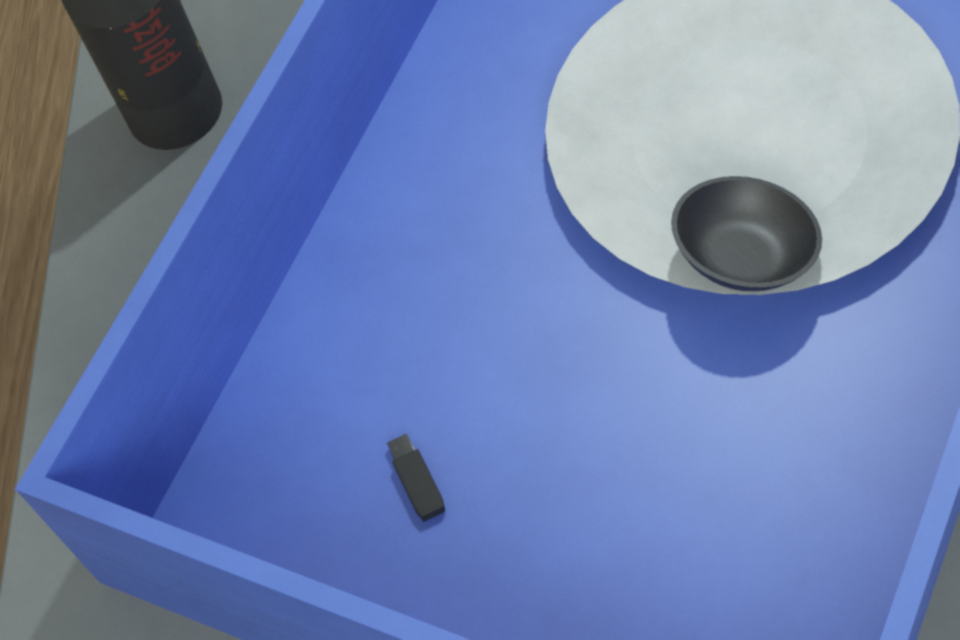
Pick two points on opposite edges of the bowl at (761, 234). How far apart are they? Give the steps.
Actual size ≈ 7.8 cm
Endpoints: (673, 234), (821, 234)
Size in the image = 821 − 673 = 148 px
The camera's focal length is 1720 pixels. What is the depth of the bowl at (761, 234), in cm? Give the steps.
Depth = focal length × actual size / size in the image = 1720 × 7.8 / 148 = 90.6 cm
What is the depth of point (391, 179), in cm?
100.4
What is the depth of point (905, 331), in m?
0.909
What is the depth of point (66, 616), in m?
0.898
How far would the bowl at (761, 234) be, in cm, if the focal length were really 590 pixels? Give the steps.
Depth = focal length × actual size / size in the image = 590 × 7.8 / 148 = 31.1 cm
